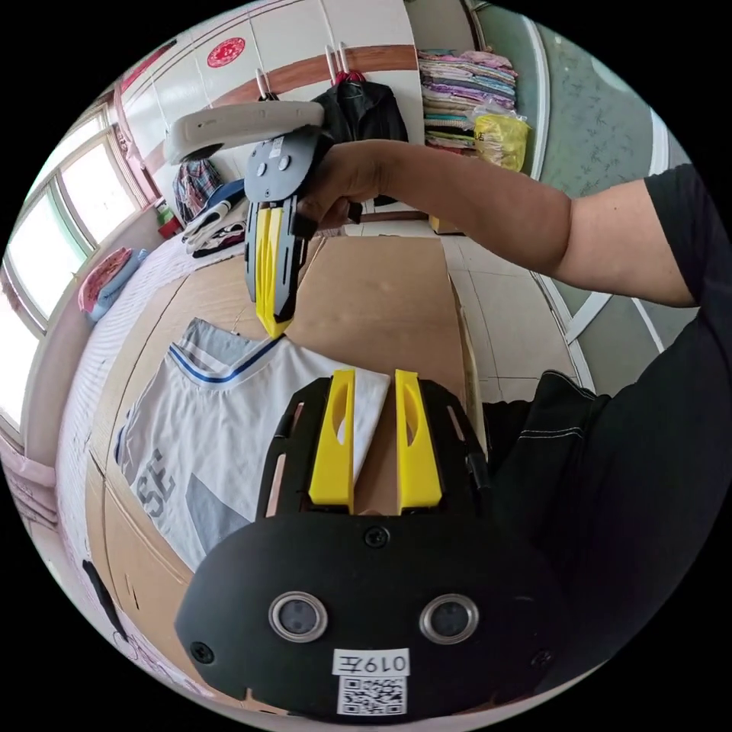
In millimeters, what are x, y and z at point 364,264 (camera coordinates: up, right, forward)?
(248, -13, 469)

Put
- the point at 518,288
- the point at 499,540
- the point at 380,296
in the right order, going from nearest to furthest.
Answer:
the point at 499,540
the point at 380,296
the point at 518,288

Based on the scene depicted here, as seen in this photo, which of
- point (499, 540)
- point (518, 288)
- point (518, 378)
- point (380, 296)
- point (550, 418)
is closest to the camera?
point (499, 540)

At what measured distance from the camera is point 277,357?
1.128 ft

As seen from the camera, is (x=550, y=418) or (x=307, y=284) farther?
(x=307, y=284)

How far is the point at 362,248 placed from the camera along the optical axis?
1.642ft

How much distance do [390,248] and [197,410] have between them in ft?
1.85

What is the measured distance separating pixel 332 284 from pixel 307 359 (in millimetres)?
203

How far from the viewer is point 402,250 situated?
0.48m

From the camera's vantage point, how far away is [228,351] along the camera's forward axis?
38.3cm

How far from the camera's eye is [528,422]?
0.28m

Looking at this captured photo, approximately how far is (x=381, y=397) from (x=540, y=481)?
25.7 centimetres

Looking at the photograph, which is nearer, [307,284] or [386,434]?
[386,434]

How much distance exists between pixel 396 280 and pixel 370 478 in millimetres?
379

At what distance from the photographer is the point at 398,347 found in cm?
35.2

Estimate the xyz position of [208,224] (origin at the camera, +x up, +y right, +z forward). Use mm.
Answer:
(602, -667, 611)

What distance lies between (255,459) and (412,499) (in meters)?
0.30

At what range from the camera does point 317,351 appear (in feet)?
1.21

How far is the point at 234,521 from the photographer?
0.783 ft

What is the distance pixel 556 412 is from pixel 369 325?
0.35 meters

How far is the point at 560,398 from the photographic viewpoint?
0.27 meters

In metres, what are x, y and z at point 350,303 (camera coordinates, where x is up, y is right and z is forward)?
(0.133, -0.038, 0.412)

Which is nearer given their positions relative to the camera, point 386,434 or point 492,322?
point 386,434
